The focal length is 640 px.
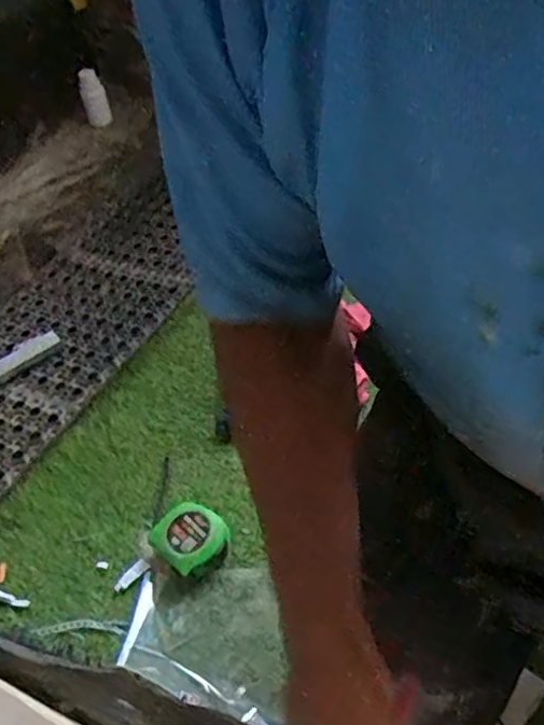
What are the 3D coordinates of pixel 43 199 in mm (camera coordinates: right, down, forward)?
(-481, -342, 1378)

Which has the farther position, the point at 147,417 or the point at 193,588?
the point at 147,417

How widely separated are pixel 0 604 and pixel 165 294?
56.4 centimetres

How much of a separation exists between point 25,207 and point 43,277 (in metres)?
0.20

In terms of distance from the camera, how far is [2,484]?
0.87 meters

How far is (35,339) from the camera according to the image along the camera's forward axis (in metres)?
1.09

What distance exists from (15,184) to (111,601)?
101.8 centimetres

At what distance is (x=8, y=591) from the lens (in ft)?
2.50

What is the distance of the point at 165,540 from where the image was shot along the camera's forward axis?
73.6cm

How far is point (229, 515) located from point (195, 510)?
0.05 metres

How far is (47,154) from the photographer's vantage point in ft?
4.84

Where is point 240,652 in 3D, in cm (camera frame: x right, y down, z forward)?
(-3.2, 30.0, 66.2)

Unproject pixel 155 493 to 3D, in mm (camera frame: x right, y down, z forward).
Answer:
(-149, 169, 829)

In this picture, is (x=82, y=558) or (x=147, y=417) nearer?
(x=82, y=558)

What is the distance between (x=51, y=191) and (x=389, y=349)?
4.034 feet

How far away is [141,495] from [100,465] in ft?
0.27

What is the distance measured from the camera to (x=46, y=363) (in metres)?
1.04

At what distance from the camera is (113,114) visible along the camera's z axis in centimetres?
152.5

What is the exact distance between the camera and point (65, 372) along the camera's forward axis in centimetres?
102.1

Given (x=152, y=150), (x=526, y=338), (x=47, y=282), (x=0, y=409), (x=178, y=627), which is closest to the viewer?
(x=526, y=338)

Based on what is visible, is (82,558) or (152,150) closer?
(82,558)

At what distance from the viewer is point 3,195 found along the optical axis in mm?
1359

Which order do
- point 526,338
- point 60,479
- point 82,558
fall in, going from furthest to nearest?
point 60,479
point 82,558
point 526,338
